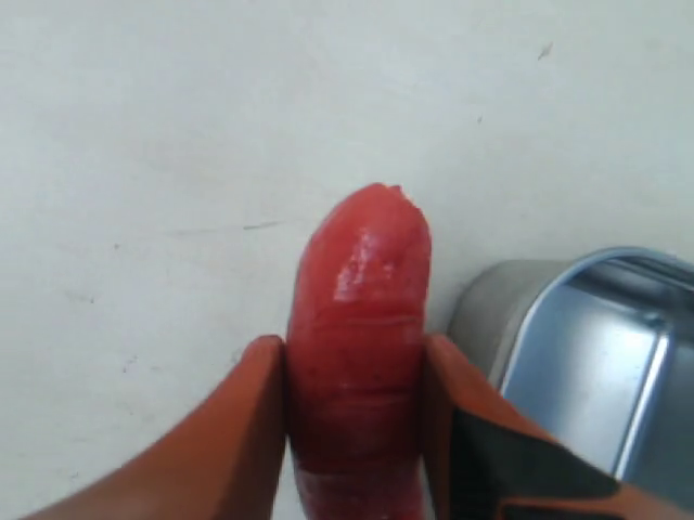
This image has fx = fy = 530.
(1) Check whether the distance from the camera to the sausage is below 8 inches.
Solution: yes
